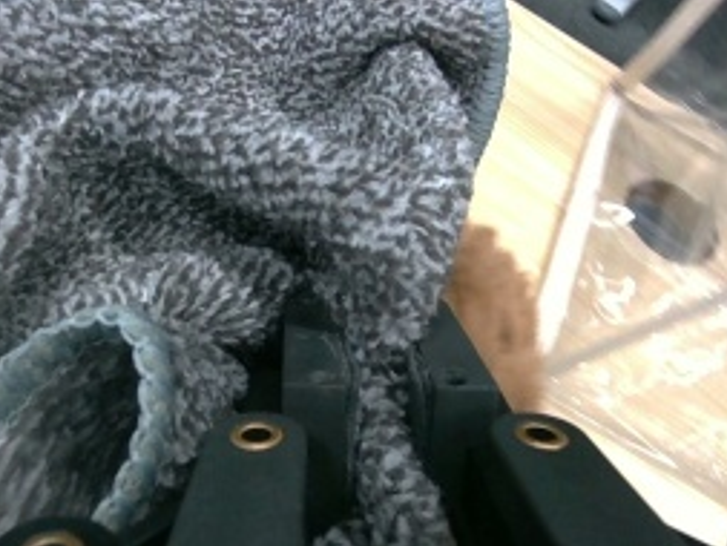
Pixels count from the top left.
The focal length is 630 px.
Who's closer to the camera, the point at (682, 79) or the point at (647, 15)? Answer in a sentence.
Between the point at (682, 79) and the point at (647, 15), the lens is nearest to the point at (682, 79).
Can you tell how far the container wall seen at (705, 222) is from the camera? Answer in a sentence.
In camera coordinates, the container wall seen at (705, 222) has a depth of 0.331 metres.
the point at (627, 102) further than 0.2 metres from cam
yep
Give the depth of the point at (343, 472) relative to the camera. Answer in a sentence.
The point at (343, 472) appears at a camera distance of 0.080 metres.
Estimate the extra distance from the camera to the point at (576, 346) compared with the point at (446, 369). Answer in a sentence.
The depth of the point at (576, 346) exceeds that of the point at (446, 369) by 0.188 metres.
